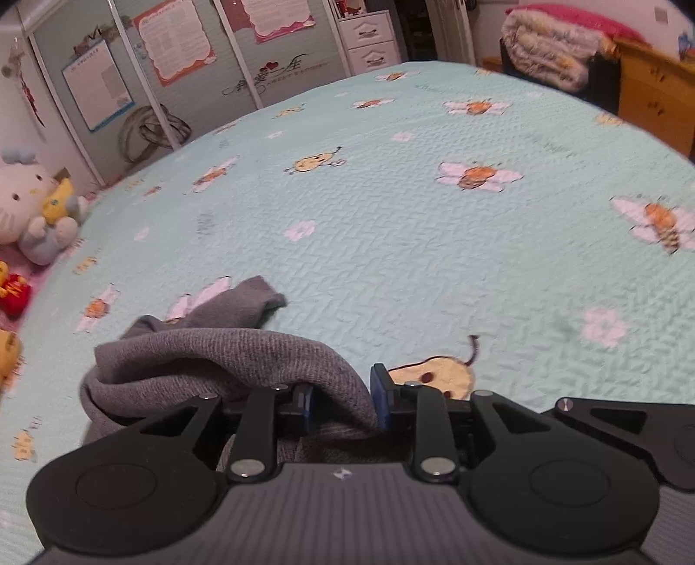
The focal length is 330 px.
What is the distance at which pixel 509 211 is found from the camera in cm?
41.0

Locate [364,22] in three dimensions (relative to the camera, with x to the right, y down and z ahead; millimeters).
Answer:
(162, -1933, 1684)

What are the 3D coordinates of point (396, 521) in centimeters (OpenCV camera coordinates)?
(1.0, 4.1, 4.8)

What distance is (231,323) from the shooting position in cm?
37.4

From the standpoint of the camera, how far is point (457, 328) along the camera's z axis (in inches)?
12.37

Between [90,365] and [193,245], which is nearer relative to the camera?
[90,365]

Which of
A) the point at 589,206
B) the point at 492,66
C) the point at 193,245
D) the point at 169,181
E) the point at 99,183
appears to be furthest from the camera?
the point at 99,183

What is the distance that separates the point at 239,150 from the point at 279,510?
1030mm

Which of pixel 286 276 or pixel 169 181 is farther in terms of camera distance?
pixel 169 181

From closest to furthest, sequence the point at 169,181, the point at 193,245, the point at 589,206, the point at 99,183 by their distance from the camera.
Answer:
the point at 589,206 < the point at 193,245 < the point at 169,181 < the point at 99,183

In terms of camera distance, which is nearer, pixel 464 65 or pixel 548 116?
pixel 548 116

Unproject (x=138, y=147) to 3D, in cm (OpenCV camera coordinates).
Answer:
(-149.9, -108.9, 185.8)

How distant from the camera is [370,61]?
191.1cm

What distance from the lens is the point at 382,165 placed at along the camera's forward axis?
58.4 cm

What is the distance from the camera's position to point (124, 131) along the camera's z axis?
173.1 cm

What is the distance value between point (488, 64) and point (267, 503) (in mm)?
2485

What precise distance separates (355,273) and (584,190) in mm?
401

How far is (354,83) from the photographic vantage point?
3.756 ft

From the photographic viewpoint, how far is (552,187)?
16.50 inches

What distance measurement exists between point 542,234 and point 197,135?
234.3cm

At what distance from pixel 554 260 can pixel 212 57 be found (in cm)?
232.6

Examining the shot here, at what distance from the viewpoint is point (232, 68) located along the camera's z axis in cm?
172.2

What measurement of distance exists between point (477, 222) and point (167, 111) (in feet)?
7.57
